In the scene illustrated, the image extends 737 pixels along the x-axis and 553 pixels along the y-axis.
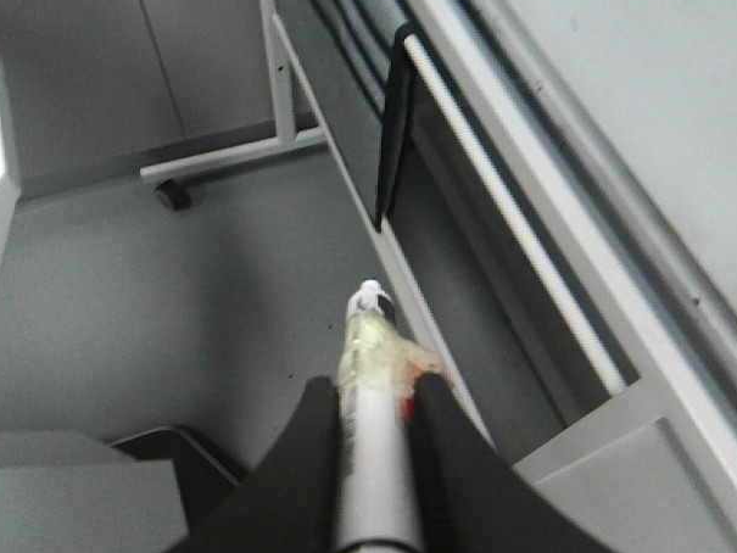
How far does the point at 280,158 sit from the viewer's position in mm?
1308

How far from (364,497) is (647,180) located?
0.692 feet

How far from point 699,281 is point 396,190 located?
0.430 metres

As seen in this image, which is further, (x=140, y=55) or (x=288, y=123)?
(x=288, y=123)

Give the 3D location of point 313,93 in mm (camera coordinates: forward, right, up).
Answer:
(803, -74, 248)

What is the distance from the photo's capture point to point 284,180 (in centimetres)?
129.0

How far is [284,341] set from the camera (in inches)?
44.23

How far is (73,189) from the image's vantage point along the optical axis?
3.971ft

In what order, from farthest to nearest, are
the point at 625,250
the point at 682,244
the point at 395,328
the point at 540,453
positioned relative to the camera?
the point at 540,453
the point at 625,250
the point at 682,244
the point at 395,328

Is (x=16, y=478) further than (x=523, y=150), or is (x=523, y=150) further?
(x=16, y=478)

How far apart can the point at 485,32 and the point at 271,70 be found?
0.759 meters

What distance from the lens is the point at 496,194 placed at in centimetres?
38.5

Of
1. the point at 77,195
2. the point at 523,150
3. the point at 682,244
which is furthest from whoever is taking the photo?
the point at 77,195

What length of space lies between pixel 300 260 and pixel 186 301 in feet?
0.756

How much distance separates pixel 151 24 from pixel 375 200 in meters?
0.495

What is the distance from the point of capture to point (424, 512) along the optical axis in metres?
0.089

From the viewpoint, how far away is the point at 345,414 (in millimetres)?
102

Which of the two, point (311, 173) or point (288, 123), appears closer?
point (288, 123)

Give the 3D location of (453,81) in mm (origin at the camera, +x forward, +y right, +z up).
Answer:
(410, 59, 136)

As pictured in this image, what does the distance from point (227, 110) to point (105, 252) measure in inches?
14.81

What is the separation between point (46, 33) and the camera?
861mm

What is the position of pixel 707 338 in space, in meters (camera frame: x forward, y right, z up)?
(0.237, 0.134, -0.024)

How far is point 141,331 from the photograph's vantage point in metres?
1.118
